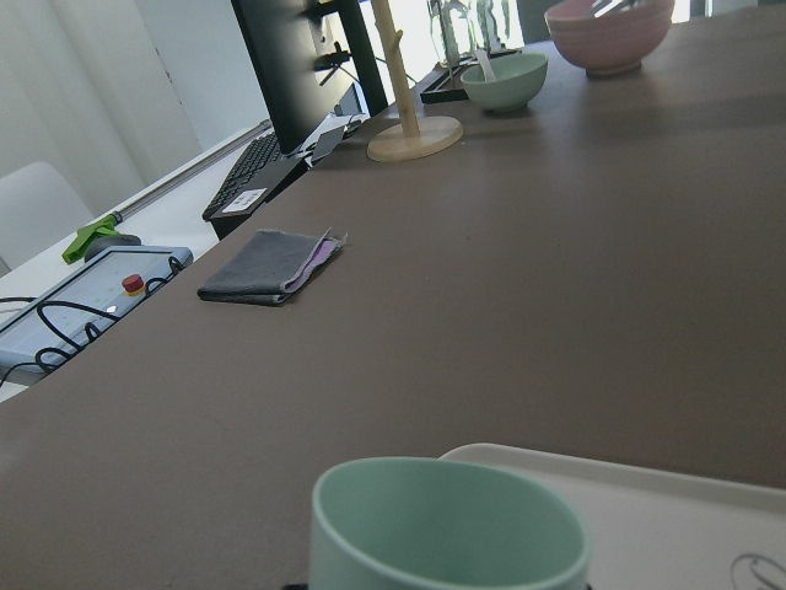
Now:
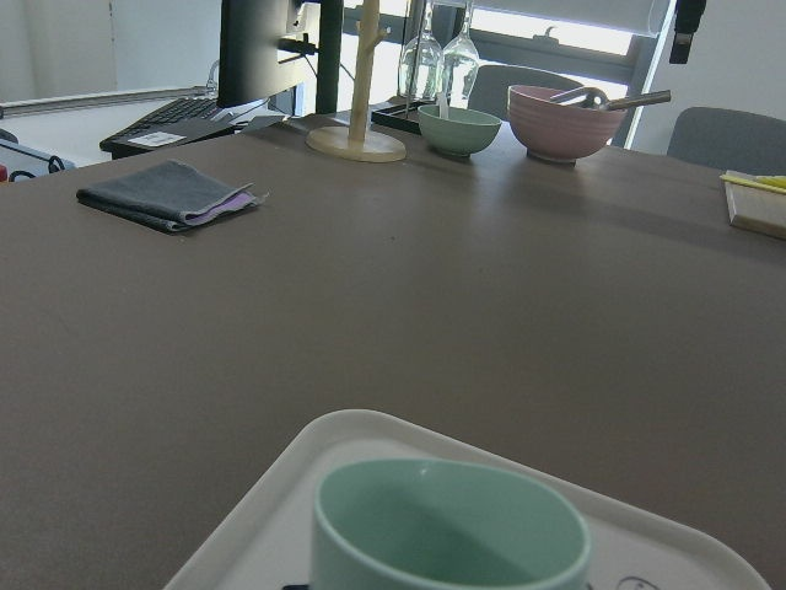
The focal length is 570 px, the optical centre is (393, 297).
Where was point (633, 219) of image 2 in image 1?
[716, 114]
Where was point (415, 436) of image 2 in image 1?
[524, 454]
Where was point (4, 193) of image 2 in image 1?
[143, 311]
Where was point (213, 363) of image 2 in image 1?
[342, 425]
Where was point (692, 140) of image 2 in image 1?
out of view
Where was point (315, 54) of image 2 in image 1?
[349, 59]
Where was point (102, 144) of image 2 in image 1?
[204, 217]
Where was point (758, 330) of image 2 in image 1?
out of view
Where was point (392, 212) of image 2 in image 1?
[462, 206]
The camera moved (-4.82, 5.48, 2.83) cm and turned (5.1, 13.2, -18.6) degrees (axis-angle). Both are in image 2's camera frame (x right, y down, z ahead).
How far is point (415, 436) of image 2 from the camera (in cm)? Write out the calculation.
Match in image 1: (524, 454)
Lens distortion: small
With the camera's turn undone = (524, 454) rotated by (-5.1, -13.2, 18.6) degrees = (329, 520)
Parallax in x = 329 − 415 = -86 px
Pixels from centre = 329 − 393 = -64 px
Depth = (focal length × move right − pixels from centre × move ahead) / parallax = (570 × (-4.82) − (-64) × 2.83) / (-86) = (-2747.4 − (-181.12)) / (-86) = -2566.28 / (-86) = 29.8 cm
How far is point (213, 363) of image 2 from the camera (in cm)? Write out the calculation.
Match in image 1: (342, 425)
Lens distortion: small
With the camera's turn undone = (342, 425) rotated by (-5.1, -13.2, 18.6) degrees = (153, 441)
Parallax in y = 441 − 363 = 78 px
Pixels from centre = 441 − 297 = 144 px
Depth = (focal length × move down − pixels from centre × move ahead) / parallax = (570 × 5.48 − 144 × 2.83) / 78 = (3123.6 − 407.52) / 78 = 2716.08 / 78 = 34.8 cm
